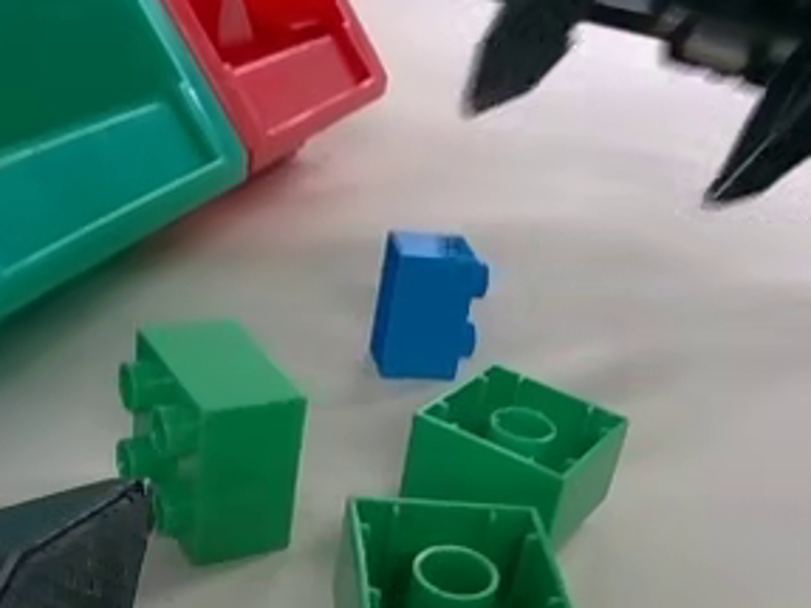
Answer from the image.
Moving from the blue block at <433, 272> to the small green studded block at <218, 414>, does the horizontal pixel coordinate increase?
(A) yes
(B) no
Answer: B
If the blue block at <433, 272> and the small green studded block at <218, 414> swapped places, on which side of the small green studded block at <218, 414> would the blue block at <433, 272> then be in the image, right or left?
(A) right
(B) left
Answer: B
